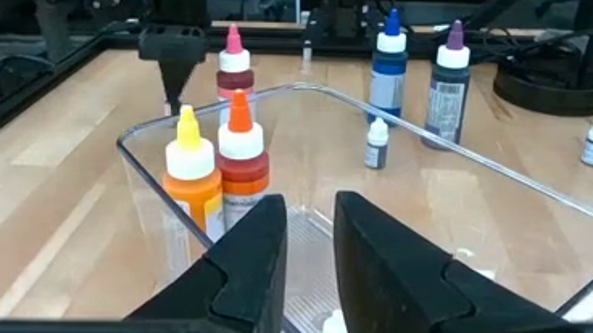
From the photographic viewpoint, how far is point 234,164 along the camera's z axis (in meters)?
0.32

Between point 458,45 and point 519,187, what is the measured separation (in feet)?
0.44

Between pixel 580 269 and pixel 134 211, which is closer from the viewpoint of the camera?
pixel 580 269

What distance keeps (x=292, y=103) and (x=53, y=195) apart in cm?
28.0

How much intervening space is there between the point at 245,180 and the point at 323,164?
0.557 feet

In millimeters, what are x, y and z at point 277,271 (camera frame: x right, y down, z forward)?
(-3, 15, 77)

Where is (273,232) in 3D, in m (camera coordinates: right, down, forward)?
(-0.004, 0.010, 0.084)

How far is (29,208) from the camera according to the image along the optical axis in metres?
0.41

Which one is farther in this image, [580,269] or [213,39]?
[213,39]

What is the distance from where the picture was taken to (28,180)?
441 millimetres

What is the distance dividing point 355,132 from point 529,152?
0.17 metres

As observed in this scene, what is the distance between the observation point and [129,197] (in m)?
0.42

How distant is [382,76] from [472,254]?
20.7 centimetres

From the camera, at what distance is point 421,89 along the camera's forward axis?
0.64 meters

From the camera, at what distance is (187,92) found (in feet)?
2.02

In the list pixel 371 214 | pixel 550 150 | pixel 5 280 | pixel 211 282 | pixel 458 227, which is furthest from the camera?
pixel 550 150

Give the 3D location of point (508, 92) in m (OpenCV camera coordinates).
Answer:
(0.243, -0.086, 0.608)

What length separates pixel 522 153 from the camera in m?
0.50

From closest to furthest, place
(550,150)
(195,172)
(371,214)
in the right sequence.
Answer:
(371,214)
(195,172)
(550,150)

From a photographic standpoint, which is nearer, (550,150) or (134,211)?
(134,211)

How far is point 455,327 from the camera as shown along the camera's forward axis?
5.8cm

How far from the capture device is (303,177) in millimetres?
461

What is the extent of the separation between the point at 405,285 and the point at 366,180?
1.285ft
